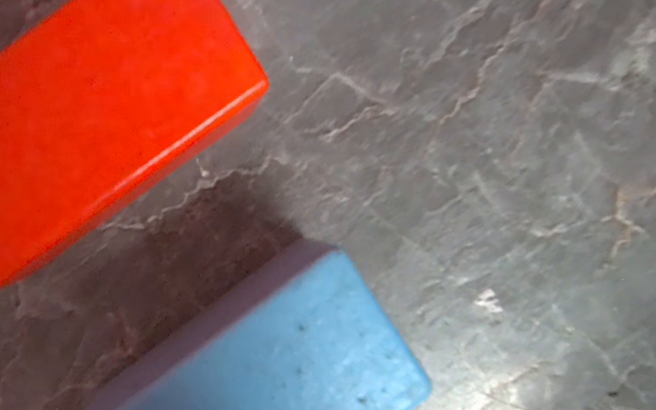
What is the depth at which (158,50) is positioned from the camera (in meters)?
0.079

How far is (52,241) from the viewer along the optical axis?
0.245 feet

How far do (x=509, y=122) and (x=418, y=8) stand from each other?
0.099ft

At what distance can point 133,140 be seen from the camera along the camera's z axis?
78 millimetres

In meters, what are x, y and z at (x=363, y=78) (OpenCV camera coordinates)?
(0.006, -0.025, 0.118)

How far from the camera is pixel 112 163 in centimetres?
7.7

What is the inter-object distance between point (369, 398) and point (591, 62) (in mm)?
85

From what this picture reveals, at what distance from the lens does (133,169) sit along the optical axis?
78 mm

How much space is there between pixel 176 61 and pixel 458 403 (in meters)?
0.092

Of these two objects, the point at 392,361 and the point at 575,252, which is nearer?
the point at 392,361

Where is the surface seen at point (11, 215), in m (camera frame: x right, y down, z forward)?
(-0.050, 0.001, 0.073)

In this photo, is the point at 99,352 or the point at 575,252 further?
the point at 575,252

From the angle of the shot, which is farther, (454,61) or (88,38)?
(454,61)

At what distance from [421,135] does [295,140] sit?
0.088 feet

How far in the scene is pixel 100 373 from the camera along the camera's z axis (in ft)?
0.336

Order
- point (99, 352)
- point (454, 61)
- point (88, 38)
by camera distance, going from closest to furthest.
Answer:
point (88, 38), point (99, 352), point (454, 61)

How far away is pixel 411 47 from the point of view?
0.397 feet

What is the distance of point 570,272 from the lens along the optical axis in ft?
0.426

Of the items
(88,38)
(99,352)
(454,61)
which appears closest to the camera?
(88,38)

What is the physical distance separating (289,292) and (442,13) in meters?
0.070

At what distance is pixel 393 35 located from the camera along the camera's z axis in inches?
4.73

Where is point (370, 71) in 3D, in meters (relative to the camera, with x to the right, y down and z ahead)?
(0.007, -0.027, 0.119)

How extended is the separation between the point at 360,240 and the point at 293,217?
0.050ft
